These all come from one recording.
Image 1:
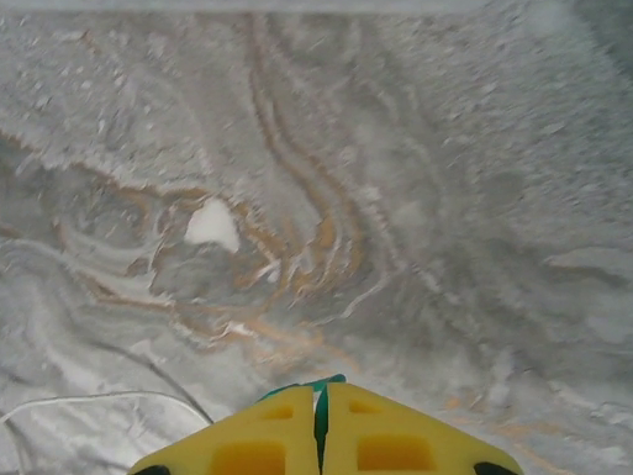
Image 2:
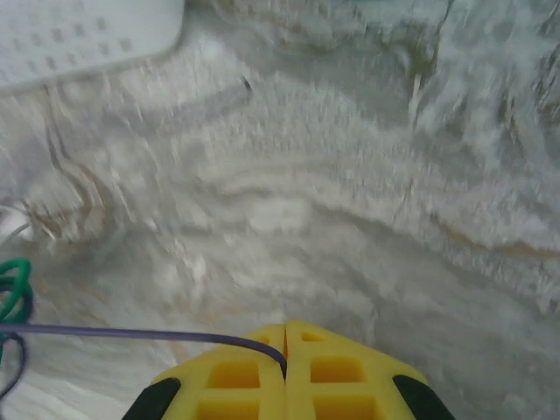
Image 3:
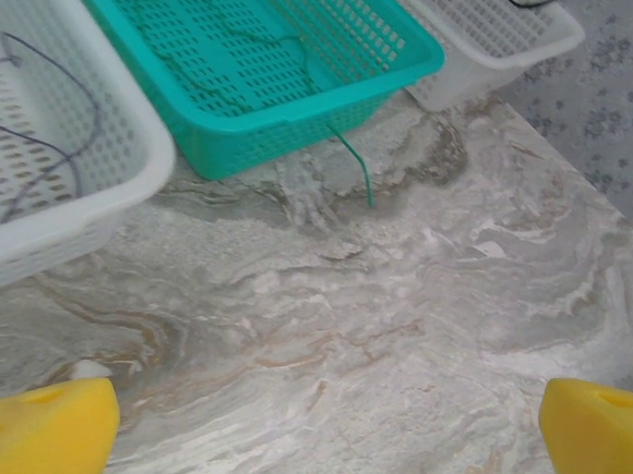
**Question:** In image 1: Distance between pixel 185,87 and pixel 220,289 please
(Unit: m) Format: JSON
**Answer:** {"result_m": 0.076}

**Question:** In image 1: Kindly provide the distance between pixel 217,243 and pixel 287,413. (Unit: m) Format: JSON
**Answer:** {"result_m": 0.097}

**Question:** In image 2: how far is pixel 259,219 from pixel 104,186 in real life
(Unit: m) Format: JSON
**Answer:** {"result_m": 0.079}

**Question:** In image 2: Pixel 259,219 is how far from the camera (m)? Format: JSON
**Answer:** {"result_m": 0.133}

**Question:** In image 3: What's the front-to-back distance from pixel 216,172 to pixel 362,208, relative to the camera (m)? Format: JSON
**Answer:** {"result_m": 0.053}

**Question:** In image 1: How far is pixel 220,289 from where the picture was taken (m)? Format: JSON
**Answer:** {"result_m": 0.168}

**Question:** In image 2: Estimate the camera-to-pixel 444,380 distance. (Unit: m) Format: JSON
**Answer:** {"result_m": 0.101}

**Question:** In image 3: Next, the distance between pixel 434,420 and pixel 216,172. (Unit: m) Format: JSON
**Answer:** {"result_m": 0.255}

